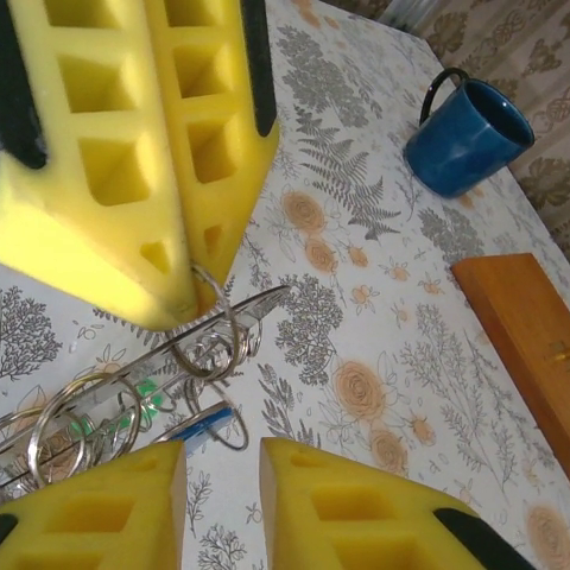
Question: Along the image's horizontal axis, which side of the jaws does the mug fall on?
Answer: Right

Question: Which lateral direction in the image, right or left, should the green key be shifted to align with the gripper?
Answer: Right

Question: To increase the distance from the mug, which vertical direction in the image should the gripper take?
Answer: Down

